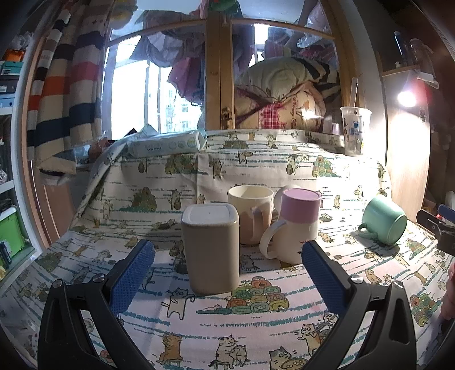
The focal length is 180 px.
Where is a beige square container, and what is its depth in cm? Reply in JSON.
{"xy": [209, 226], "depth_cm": 17.3}
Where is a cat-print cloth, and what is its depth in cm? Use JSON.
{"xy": [275, 320], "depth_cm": 15.1}
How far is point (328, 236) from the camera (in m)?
0.308
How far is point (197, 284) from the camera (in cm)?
19.3
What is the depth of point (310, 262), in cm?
9.1
